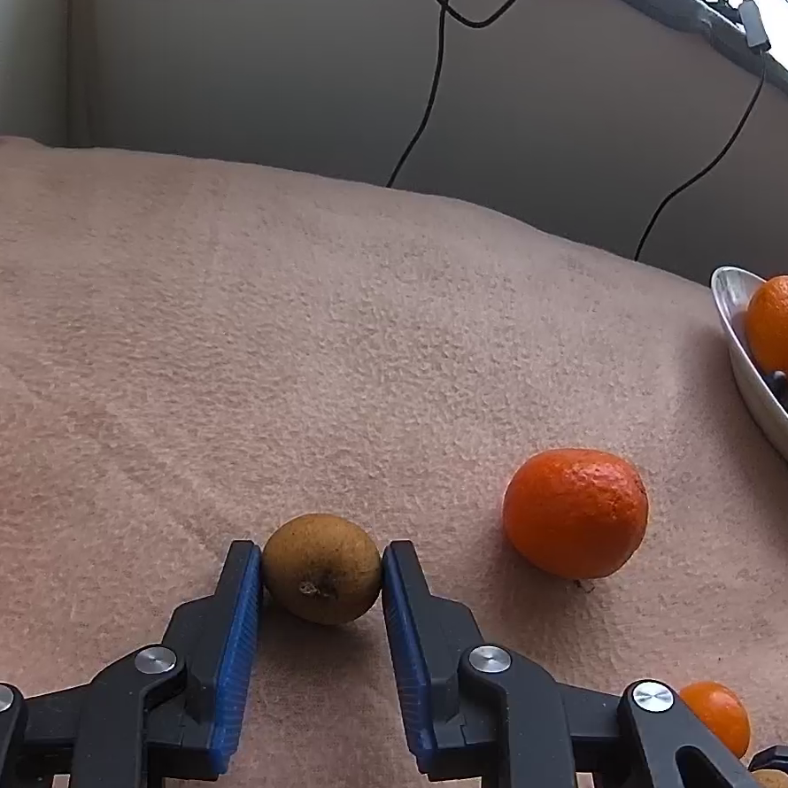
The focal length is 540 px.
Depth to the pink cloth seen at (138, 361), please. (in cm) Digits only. 16.0
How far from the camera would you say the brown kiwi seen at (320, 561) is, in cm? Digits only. 11.0
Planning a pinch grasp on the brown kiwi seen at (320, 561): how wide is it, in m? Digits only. 0.026
